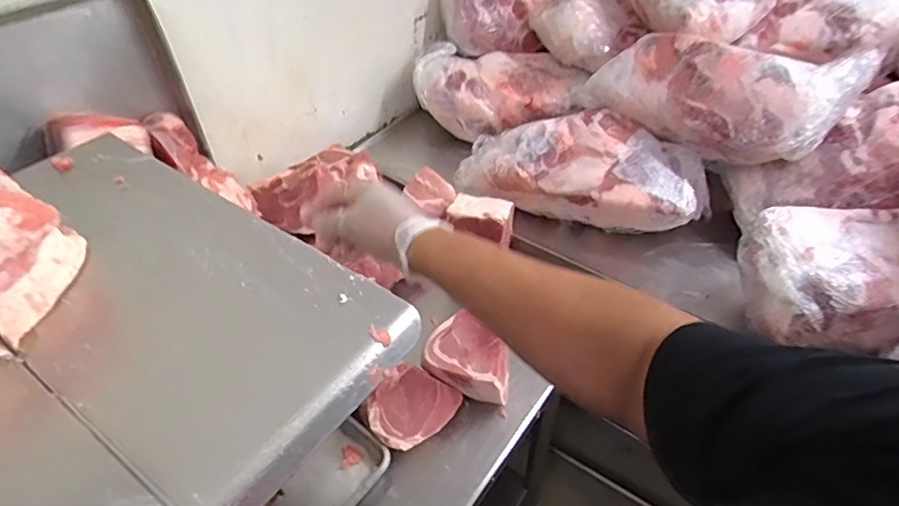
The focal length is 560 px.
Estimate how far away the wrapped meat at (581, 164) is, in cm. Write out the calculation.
Opposite edges: (461, 160), (708, 215)
Actual size ≈ 42.9 cm
Size in pixels = √((708 - 461)² + (215 - 160)²) = 253 px
Depth = focal length · actual size / size in pixels = 560 · 42.9 / 253 = 95.0 cm
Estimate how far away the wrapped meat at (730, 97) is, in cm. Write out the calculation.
Opposite edges: (584, 84), (851, 103)
Actual size ≈ 43.3 cm
Size in pixels = √((851 - 584)² + (103 - 84)²) = 268 px
Depth = focal length · actual size / size in pixels = 560 · 43.3 / 268 = 90.5 cm
